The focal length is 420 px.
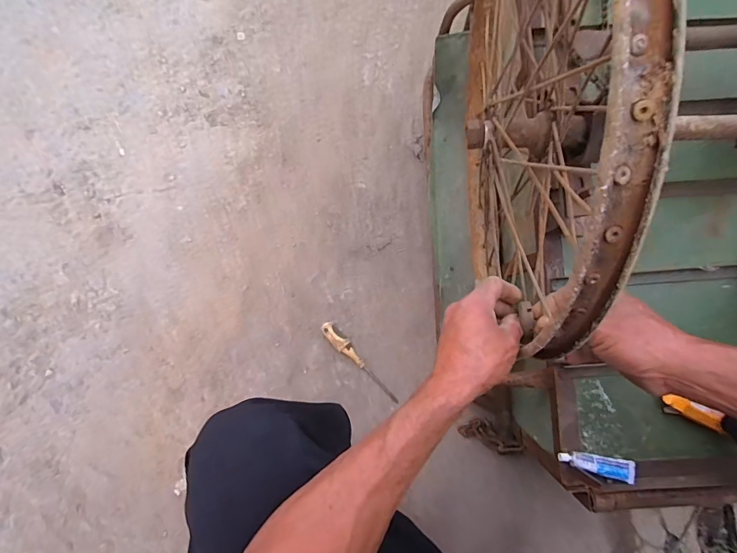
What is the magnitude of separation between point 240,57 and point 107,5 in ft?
1.339

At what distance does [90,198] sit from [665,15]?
1120 millimetres

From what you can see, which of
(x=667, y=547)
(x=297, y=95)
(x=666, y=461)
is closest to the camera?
(x=666, y=461)

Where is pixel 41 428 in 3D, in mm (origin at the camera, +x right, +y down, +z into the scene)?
(-618, 289, 858)

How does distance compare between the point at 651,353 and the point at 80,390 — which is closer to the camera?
the point at 651,353

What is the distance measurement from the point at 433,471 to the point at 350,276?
1.418ft

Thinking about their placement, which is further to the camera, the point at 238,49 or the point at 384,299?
the point at 238,49

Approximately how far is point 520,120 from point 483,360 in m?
0.280

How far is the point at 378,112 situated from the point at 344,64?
0.170 m

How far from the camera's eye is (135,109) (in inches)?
42.62

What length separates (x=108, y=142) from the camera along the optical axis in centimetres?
106.2

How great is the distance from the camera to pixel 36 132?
1076 millimetres

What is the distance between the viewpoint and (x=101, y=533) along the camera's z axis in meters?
0.805

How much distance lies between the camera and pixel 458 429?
83.9cm

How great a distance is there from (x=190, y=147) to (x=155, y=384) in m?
0.553

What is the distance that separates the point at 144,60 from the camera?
1.144 metres

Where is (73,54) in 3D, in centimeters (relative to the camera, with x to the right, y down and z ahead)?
(-74.6, -56.4, 114.1)

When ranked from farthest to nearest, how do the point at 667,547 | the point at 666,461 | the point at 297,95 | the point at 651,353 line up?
the point at 297,95 > the point at 667,547 > the point at 666,461 > the point at 651,353

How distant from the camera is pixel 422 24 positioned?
1163 millimetres

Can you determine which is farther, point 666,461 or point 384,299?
point 384,299

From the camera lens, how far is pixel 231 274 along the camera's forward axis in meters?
0.943

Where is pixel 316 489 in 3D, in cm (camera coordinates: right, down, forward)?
(-4.1, 17.5, 35.3)

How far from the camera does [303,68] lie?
3.666 feet
